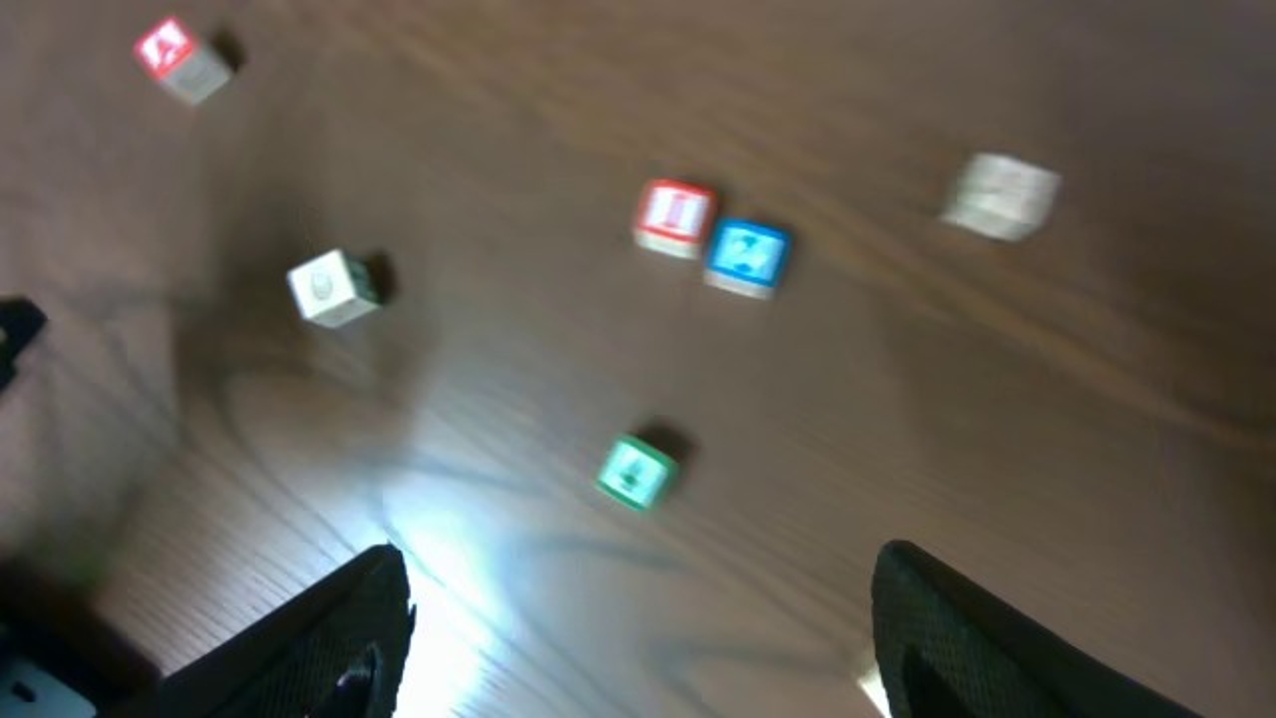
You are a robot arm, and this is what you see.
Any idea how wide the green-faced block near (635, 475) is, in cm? 3.1
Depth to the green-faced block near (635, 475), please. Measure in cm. 31.9
